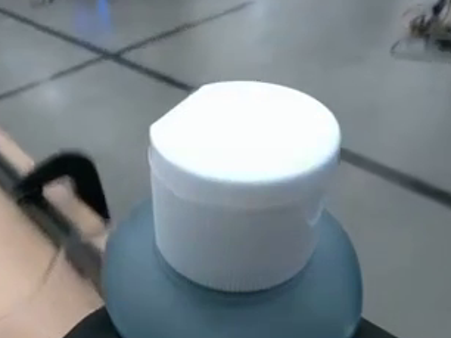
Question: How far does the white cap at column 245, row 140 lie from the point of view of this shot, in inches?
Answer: 2.6 inches.

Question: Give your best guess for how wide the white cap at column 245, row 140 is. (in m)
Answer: 0.024 meters.

